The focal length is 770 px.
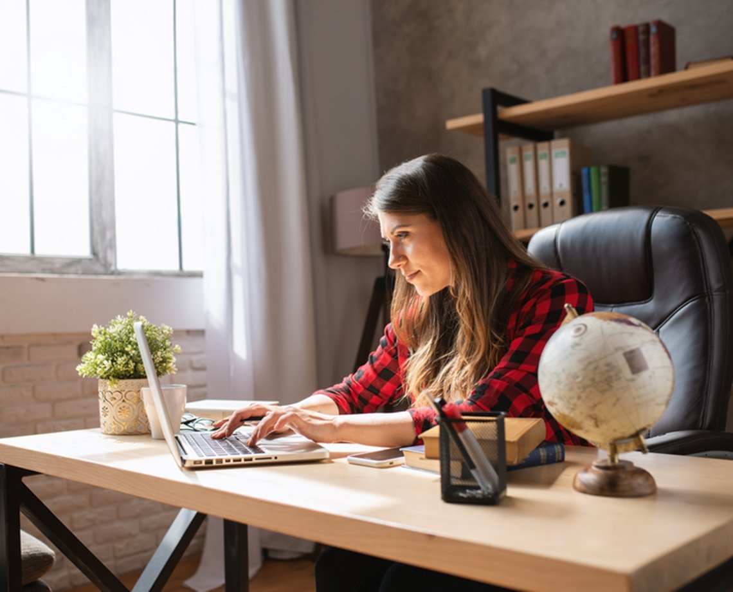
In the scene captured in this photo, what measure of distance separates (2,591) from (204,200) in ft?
5.56

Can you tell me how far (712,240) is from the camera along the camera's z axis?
5.26 feet

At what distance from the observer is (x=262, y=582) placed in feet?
8.77

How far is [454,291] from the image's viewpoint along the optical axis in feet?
5.06

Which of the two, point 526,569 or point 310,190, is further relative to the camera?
point 310,190

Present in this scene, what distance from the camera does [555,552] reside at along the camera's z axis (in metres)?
0.64

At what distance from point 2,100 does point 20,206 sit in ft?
1.14

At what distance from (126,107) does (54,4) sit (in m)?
0.41

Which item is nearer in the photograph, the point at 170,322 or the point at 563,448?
the point at 563,448

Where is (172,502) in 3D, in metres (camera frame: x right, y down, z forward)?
(-0.25, 0.27, 1.01)

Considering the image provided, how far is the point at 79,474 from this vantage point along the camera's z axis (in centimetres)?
120

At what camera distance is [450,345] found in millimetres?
1595

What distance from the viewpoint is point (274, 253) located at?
2.95 m

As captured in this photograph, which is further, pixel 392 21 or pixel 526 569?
pixel 392 21

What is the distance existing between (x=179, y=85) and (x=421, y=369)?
195cm

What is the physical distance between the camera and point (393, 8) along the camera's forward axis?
3549 millimetres

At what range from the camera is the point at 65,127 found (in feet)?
8.79

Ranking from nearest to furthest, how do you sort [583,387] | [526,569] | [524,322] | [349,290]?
[526,569], [583,387], [524,322], [349,290]

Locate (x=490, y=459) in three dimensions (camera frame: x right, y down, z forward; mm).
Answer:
(139, 182, 860)

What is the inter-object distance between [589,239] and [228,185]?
1.52 meters

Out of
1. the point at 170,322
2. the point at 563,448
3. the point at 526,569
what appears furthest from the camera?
the point at 170,322

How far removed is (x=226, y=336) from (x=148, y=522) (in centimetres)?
70

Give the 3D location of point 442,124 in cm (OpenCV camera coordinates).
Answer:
(33, -75, 338)
